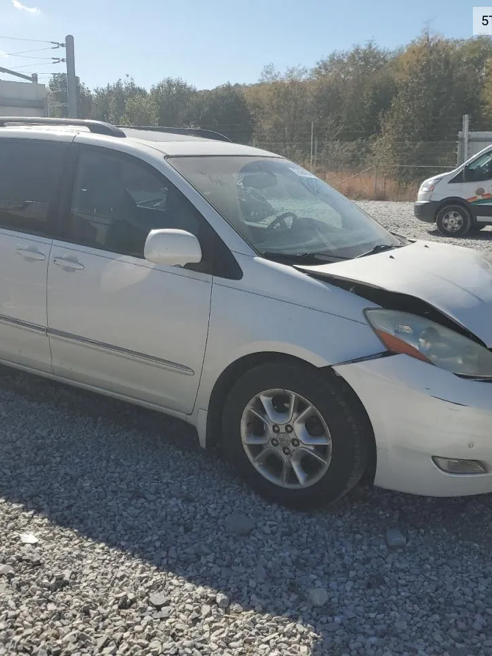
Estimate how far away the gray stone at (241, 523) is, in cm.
336.3
